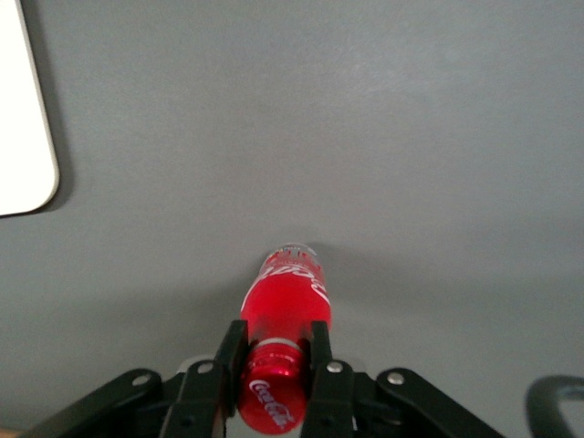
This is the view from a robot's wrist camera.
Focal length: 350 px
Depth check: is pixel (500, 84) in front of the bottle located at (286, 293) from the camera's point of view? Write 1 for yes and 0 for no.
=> 0
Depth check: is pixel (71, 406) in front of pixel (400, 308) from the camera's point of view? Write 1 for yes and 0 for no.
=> 1
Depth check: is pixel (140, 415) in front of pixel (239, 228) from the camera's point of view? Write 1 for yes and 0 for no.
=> 1
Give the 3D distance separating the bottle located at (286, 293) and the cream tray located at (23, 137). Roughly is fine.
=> About 0.30 m
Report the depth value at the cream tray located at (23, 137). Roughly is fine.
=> About 0.31 m
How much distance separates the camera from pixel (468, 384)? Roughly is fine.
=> About 0.35 m
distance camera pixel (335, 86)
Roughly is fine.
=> About 0.31 m
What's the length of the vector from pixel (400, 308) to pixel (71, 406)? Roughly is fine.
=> About 0.30 m
